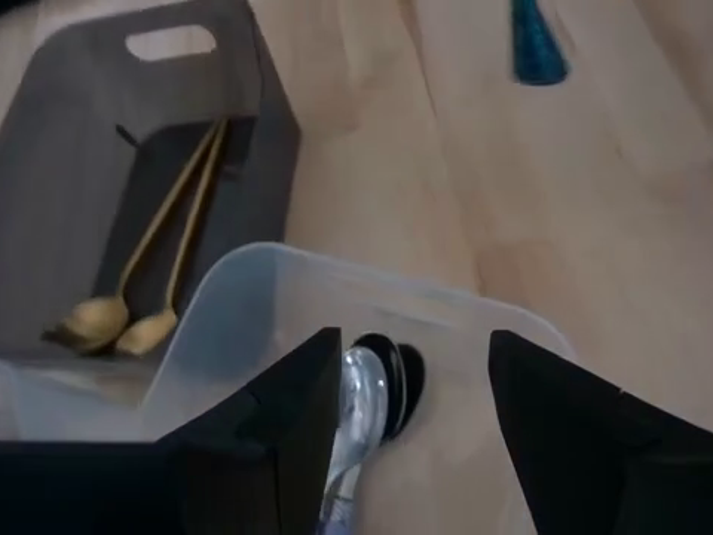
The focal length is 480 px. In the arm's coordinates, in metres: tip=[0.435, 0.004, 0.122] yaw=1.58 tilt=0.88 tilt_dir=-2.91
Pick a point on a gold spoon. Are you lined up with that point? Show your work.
Gold spoon: at (150, 329)
Spot straight below the gripper: (476, 444)
Error right in the image ≈ -0.167 m
Error up in the image ≈ 0.064 m
Image right, in the arm's axes = (cos(yaw), sin(yaw)) = (cos(1.58), sin(1.58)) = (-0.009, 1.000)
Image up, in the arm's axes = (-sin(yaw), cos(yaw)) = (-1.000, -0.009)
Move = error right × image right + error up × image up = -0.167 × (-0.009, 1.000) + 0.064 × (-1.000, -0.009) = (-0.062, -0.168) m
Target = tip + move = (0.435, 0.004) + (-0.062, -0.168) = (0.373, -0.164) m
Length of the move = √((-0.062)² + (-0.168)²) = 0.179 m
Lined up (within 0.02 m)? 0.179 ≥ 0.02, so no
